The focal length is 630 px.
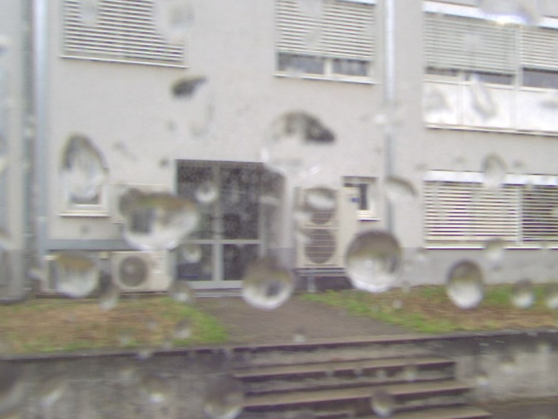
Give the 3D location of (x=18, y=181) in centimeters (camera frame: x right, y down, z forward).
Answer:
(-397, -39, 1008)

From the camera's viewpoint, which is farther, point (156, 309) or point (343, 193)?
point (343, 193)

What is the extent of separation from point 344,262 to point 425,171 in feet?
8.23

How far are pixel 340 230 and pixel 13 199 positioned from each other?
16.9ft

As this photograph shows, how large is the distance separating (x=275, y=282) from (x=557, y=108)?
6.72 metres

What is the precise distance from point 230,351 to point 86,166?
6011 millimetres

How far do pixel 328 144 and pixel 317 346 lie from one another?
6.35 metres

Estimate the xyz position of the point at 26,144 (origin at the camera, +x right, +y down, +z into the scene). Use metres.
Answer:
(-3.83, -0.94, 10.08)

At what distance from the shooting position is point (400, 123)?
11.7 meters

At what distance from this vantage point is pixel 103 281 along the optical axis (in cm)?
1017

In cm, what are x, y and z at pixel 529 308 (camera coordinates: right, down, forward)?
(320, 121, 783)

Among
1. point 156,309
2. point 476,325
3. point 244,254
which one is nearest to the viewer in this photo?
point 476,325

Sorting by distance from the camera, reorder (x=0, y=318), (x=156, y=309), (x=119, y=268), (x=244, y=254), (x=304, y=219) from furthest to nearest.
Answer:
(x=244, y=254) → (x=304, y=219) → (x=119, y=268) → (x=156, y=309) → (x=0, y=318)

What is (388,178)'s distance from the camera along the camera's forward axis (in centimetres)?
1158

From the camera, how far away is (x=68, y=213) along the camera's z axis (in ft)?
33.8

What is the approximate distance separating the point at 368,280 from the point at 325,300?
2390 mm

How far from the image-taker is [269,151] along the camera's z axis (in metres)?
11.1

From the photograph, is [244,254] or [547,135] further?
[244,254]

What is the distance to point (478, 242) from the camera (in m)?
12.2

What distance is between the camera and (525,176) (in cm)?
1236

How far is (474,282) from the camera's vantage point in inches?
470

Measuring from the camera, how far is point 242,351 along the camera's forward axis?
204 inches

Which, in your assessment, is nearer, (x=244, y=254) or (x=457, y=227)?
(x=457, y=227)
